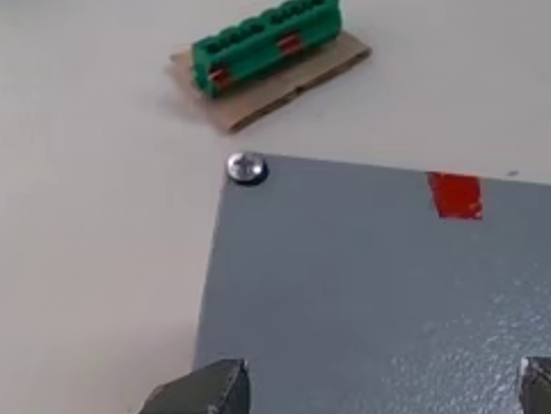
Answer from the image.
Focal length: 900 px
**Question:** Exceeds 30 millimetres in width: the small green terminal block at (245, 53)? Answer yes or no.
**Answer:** no

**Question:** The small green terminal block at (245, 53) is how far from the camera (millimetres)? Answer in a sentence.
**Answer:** The distance between the camera and the small green terminal block at (245, 53) comes out to 227 millimetres.

